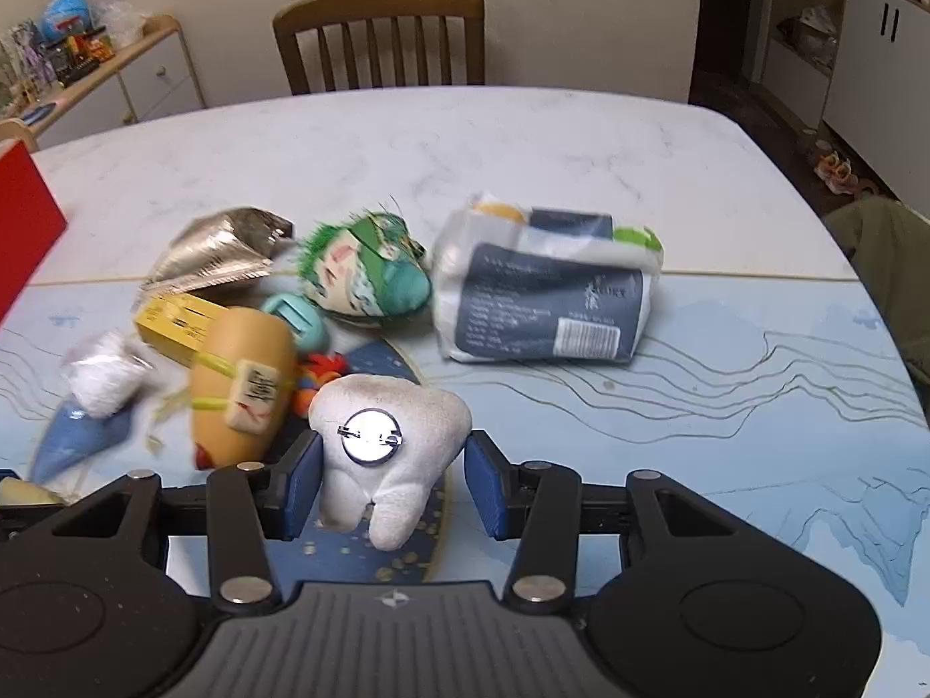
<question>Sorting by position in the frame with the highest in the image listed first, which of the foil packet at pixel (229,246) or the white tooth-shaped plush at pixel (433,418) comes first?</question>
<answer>the foil packet</answer>
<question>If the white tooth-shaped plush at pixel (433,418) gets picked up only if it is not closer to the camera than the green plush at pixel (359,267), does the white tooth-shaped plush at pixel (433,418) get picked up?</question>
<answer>no</answer>
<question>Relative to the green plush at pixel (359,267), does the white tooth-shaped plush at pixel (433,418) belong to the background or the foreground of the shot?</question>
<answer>the foreground</answer>
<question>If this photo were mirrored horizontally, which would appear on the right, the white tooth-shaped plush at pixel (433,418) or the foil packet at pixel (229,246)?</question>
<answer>the foil packet</answer>
